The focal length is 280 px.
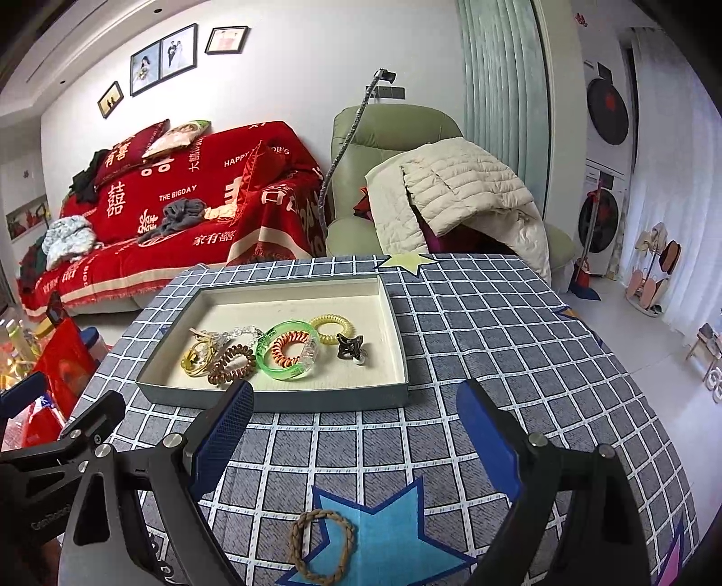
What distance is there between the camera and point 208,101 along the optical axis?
1347 mm

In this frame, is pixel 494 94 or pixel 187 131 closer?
pixel 494 94

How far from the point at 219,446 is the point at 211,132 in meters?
2.11

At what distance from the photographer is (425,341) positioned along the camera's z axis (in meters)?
0.33

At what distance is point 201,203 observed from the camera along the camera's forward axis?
132.9cm

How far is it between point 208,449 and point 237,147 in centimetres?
176.4

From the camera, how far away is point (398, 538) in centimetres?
14.4

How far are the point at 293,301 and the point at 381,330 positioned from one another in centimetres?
14.5

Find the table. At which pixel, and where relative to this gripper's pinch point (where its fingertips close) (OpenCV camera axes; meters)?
(519, 343), offset (0.211, 0.008, 0.178)

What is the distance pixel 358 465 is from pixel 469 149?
938 mm

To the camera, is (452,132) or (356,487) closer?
(356,487)

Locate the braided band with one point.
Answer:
(321, 546)

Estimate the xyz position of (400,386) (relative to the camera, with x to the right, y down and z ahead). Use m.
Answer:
(0.040, 0.068, 0.231)

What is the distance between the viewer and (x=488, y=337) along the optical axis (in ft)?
1.06

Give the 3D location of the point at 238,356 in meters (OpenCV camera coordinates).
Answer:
(-0.138, 0.058, 0.310)

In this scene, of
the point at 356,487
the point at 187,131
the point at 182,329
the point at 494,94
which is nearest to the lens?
the point at 356,487

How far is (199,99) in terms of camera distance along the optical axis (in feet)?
4.35

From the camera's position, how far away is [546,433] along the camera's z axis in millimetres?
198

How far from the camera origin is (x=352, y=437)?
0.22m
